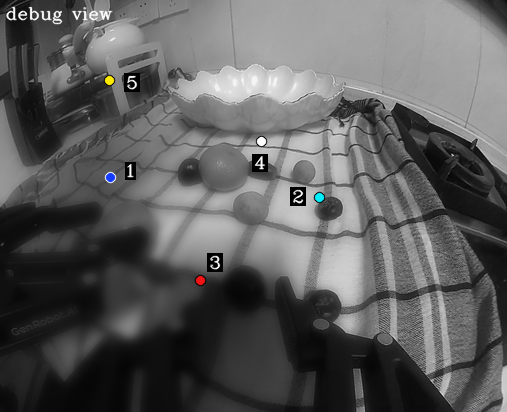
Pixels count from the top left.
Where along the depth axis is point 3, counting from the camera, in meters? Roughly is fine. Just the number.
0.14
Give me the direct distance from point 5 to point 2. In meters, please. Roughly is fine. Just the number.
0.47
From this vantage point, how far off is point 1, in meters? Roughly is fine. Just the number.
0.24
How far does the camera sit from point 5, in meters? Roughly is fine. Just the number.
0.34
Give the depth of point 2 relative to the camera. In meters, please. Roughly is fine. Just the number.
0.20
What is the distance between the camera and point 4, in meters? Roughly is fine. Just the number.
0.28
